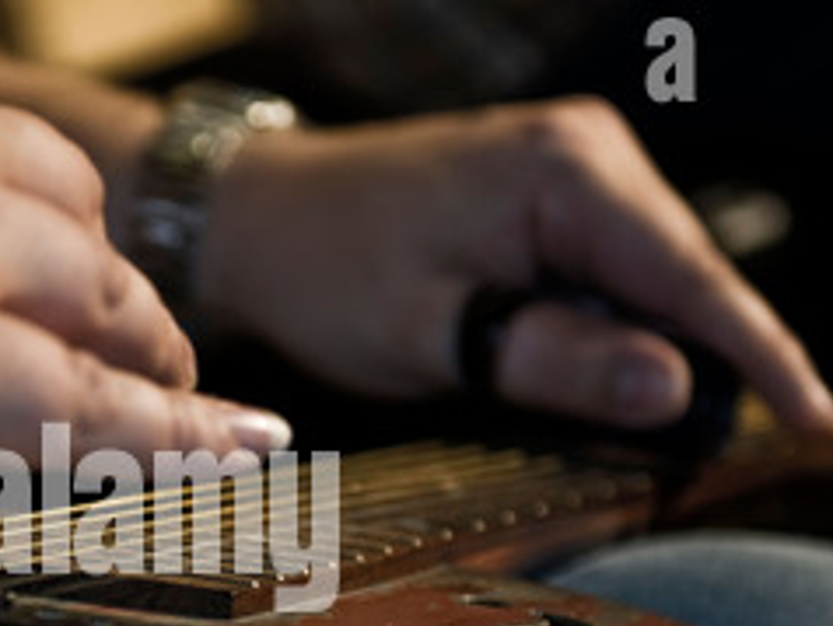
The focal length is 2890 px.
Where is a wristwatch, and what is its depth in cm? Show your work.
Pixel: (194, 173)
Edges: (148, 274), (236, 85)
Size in the image = sqrt((236 - 148)**2 + (274 - 85)**2) = 208 px
Actual size ~ 5.5 cm
Depth = focal length * actual size / size in the image = 2890 * 5.5 / 208 = 76.4 cm
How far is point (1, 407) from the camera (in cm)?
49.4
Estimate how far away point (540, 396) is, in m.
0.72
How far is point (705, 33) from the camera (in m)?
1.00
